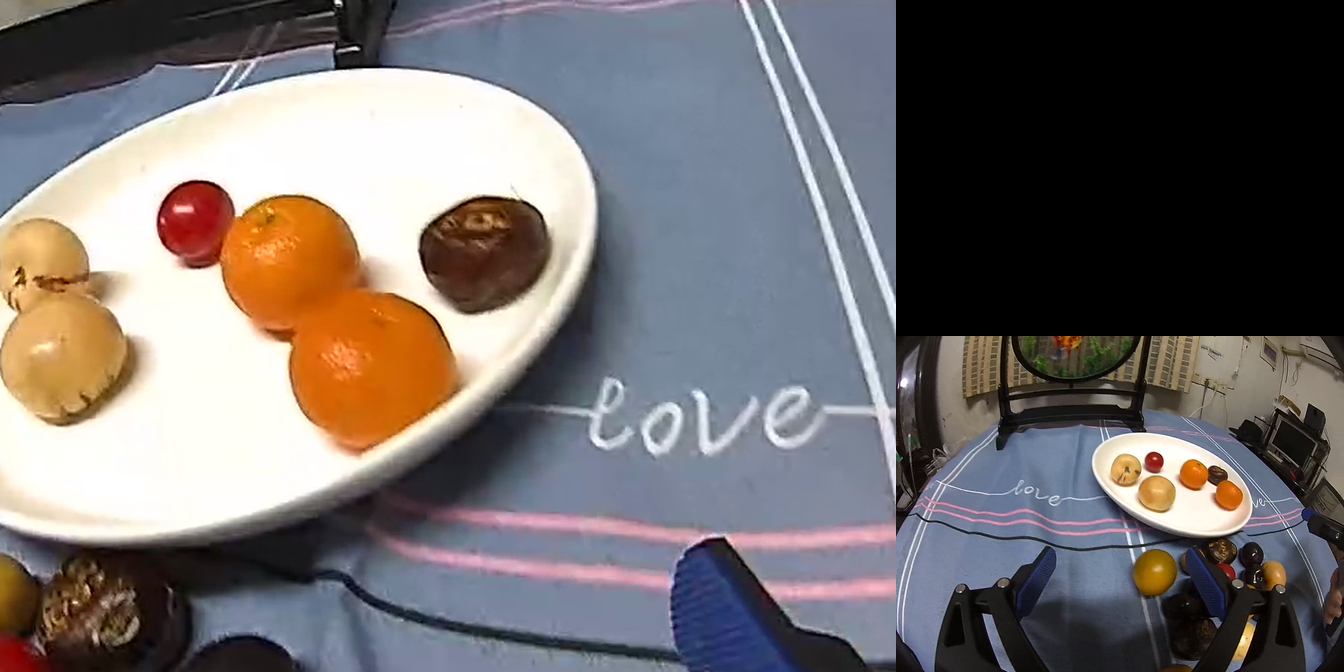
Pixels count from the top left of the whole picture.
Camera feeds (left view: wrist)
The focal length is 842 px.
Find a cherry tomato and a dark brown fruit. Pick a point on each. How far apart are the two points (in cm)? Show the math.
Cherry tomato: at (196, 219), depth ≈ 32.3 cm
Dark brown fruit: at (484, 250), depth ≈ 25.6 cm
Offset across the image ≈ 10.1 cm
Depth offset = 32.3 - 25.6 = 6.7 cm
Straight-line distance = √(offset across the image² + depth offset²) = √(10.1² + 6.7²) = 12.1 cm
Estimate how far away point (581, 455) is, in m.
0.219
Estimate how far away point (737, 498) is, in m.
0.190
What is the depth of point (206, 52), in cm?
54.5
